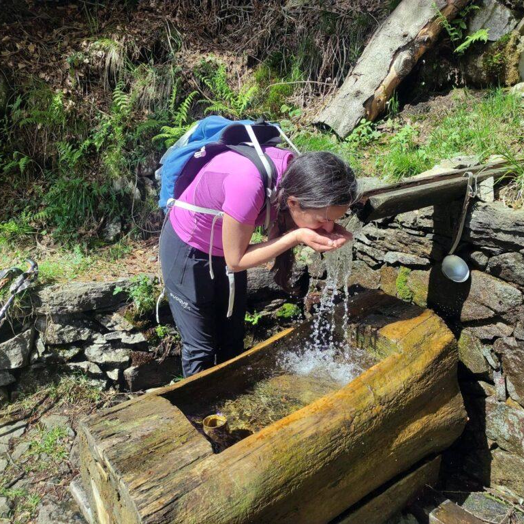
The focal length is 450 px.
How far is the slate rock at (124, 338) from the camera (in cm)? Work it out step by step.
Opposite edges: (102, 337), (146, 338)
Real span ≈ 35.7 cm
Span in pixels = √((146 - 102)² + (338 - 337)²) = 44 px
Depth = focal length × real span / span in pixels = 450 × 35.7 / 44 = 365.1 cm
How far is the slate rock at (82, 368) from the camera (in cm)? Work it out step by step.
Opposite edges: (66, 363), (103, 375)
Real span ≈ 31.2 cm
Span in pixels = √((103 - 66)² + (375 - 363)²) = 39 px
Depth = focal length × real span / span in pixels = 450 × 31.2 / 39 = 360.0 cm
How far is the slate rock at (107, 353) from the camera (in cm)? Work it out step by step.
Opposite edges: (84, 352), (130, 356)
Real span ≈ 37.5 cm
Span in pixels = √((130 - 84)² + (356 - 352)²) = 46 px
Depth = focal length × real span / span in pixels = 450 × 37.5 / 46 = 366.8 cm
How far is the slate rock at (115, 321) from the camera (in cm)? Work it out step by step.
Opposite edges: (96, 316), (134, 326)
Real span ≈ 32.0 cm
Span in pixels = √((134 - 96)² + (326 - 316)²) = 39 px
Depth = focal length × real span / span in pixels = 450 × 32.0 / 39 = 369.2 cm
